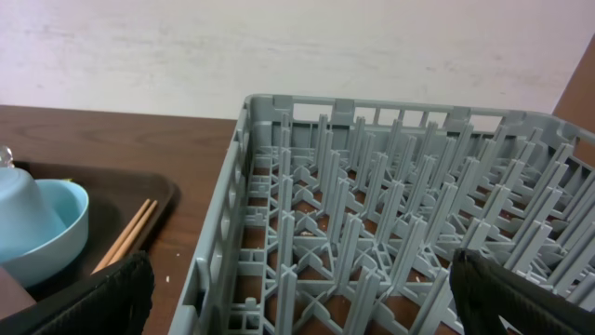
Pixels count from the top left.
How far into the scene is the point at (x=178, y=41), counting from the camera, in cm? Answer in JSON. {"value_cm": 53.4}
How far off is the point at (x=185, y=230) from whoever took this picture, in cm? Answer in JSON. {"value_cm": 33.5}
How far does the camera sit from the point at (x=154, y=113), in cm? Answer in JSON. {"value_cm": 60.4}
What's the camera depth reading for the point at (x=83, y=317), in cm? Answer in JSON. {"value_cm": 6.8}
